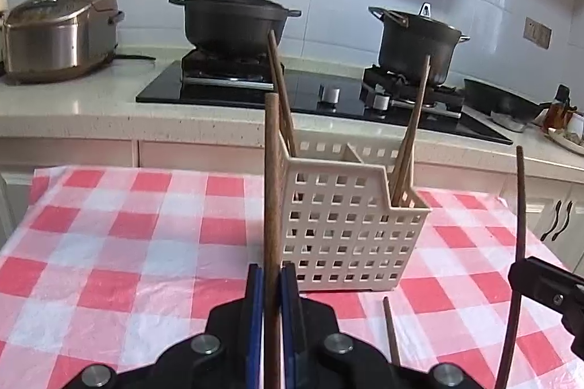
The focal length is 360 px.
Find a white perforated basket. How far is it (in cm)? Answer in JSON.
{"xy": [345, 237], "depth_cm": 32.0}
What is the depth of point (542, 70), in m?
1.138
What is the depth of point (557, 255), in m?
0.832
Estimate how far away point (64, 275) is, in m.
0.319
